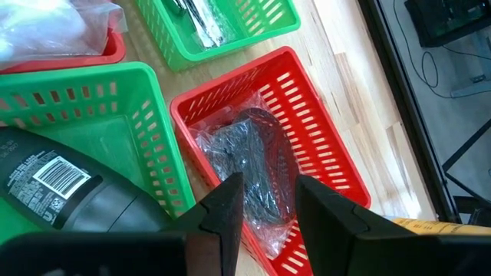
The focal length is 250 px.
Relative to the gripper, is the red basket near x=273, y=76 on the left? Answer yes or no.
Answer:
No.
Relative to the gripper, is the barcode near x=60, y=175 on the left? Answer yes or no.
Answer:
Yes.
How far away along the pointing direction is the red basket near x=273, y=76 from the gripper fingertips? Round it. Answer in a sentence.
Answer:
Depth-wise, along the approach, the red basket near x=273, y=76 lies in front of the fingers by 12 centimetres.
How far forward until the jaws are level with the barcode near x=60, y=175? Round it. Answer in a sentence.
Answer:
The fingertips would draw even with the barcode near x=60, y=175 after a forward move of 2 centimetres.
